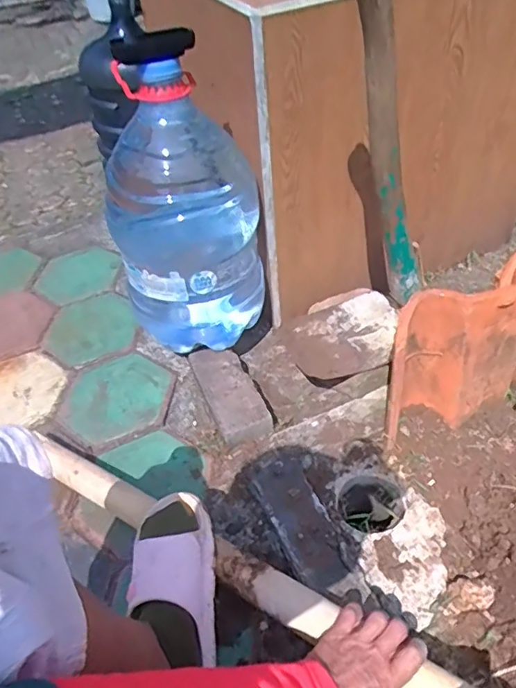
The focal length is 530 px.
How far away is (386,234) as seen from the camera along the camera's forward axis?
76.9cm

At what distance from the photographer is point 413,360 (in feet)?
2.574

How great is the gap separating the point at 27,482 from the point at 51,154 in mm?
1650

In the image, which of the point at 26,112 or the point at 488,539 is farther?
the point at 26,112

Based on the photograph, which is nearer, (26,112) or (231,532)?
(231,532)

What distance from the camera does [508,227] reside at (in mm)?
1181

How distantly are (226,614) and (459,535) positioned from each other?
0.328 m

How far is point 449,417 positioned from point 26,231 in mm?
1202

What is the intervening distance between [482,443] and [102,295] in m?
0.822

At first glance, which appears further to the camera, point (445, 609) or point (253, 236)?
point (253, 236)

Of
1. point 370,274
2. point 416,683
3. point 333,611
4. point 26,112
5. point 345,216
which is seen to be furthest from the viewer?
point 26,112

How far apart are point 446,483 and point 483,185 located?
0.616 metres

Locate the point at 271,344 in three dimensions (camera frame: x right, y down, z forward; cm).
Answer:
(2.7, 0.1, 105.3)

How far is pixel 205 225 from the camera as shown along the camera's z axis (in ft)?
2.656

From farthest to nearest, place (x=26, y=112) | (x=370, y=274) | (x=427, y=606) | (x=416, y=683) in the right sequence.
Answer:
(x=26, y=112)
(x=370, y=274)
(x=427, y=606)
(x=416, y=683)

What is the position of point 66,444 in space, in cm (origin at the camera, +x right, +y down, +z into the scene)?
(-31.6, 16.5, 86.9)

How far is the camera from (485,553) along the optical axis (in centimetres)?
69.7

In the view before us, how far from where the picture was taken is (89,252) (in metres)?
1.260

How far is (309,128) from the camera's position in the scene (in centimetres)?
80.4

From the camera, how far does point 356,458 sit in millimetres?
805

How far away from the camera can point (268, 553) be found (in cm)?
71.4

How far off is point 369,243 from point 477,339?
33.0 centimetres

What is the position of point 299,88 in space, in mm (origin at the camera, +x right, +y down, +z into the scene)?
(60, -364, 751)
